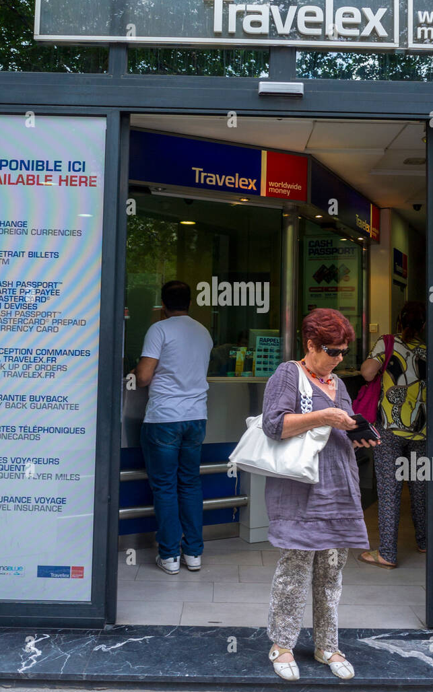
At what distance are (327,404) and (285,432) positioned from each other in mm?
250

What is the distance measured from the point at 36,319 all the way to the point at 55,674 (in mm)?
1663

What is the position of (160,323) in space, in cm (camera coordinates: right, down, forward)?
(-37, -15, 455)

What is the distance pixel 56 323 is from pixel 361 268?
519 centimetres

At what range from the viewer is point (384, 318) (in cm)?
809

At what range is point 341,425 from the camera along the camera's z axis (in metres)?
2.77

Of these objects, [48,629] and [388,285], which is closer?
[48,629]

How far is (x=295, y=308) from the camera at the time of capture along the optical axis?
5.86m

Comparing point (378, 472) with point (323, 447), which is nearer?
point (323, 447)

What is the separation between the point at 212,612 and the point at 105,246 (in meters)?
2.06

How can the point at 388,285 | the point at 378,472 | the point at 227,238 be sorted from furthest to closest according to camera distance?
1. the point at 388,285
2. the point at 227,238
3. the point at 378,472

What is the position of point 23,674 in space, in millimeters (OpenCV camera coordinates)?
(-843, 1436, 3029)

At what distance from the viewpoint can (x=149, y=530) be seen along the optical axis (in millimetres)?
4988

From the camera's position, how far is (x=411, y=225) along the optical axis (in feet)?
32.3

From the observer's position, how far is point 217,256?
5.73m

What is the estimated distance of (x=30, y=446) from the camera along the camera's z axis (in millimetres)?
3521

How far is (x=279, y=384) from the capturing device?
114 inches

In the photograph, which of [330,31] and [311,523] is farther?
[330,31]

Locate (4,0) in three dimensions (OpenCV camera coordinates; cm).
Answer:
(-112, -183, 357)

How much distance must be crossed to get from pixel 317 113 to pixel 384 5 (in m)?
0.69

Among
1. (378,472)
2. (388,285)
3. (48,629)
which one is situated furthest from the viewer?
(388,285)

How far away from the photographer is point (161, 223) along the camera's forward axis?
5.40 metres

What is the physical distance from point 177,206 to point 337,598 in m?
3.36
